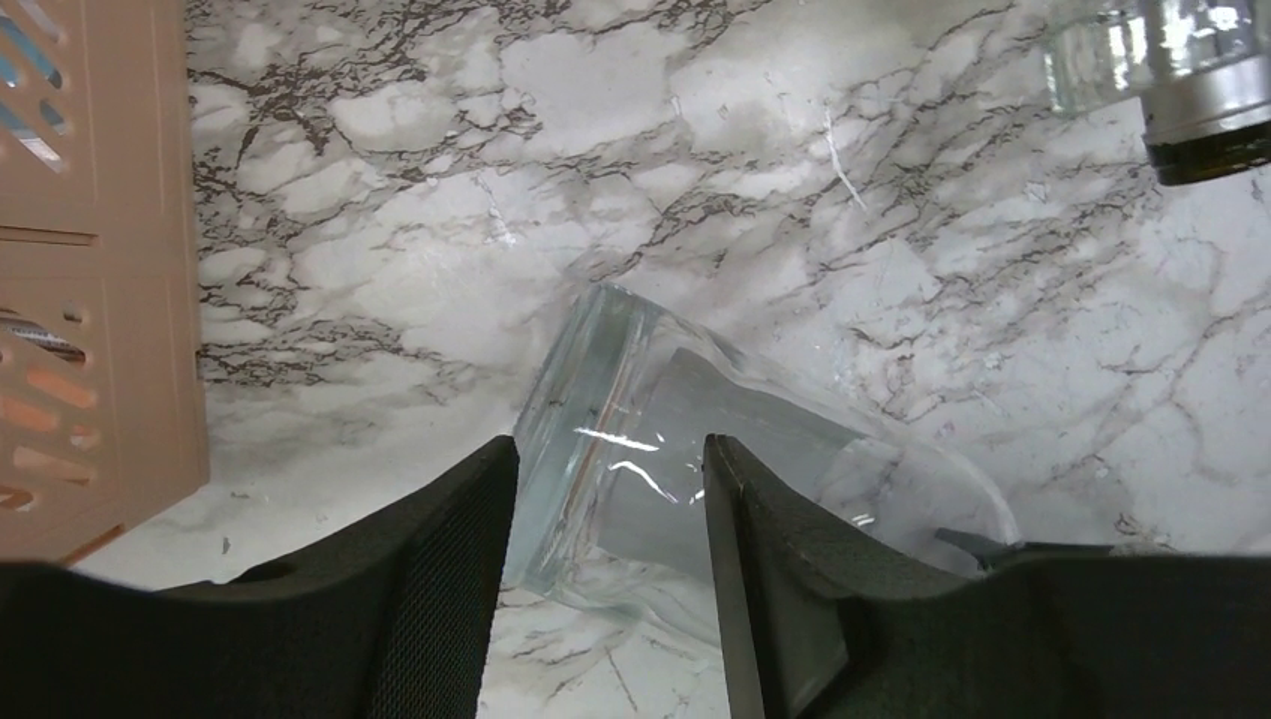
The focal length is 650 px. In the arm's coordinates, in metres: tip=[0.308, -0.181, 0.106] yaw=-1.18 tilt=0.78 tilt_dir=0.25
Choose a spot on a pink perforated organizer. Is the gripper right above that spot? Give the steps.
Pink perforated organizer: pixel (104, 438)
Going straight down, the gripper lands at: (584, 393)
Error right in the image: about -0.133 m
Error up in the image: about -0.003 m
Image right, in the arm's axes = (cos(yaw), sin(yaw)) = (cos(-1.18), sin(-1.18)) = (0.381, -0.925)
Image up, in the arm's axes = (-sin(yaw), cos(yaw)) = (0.925, 0.381)
Move = error right * image right + error up * image up = -0.133 * (0.381, -0.925) + (-0.003) * (0.925, 0.381) = (-0.053, 0.122) m
New position = tip + move = (0.308, -0.181) + (-0.053, 0.122) = (0.255, -0.059) m
Distance to move = sqrt((-0.053)^2 + 0.122^2) = 0.133 m
Lined up (within 0.02 m)? 0.133 >= 0.02, so no
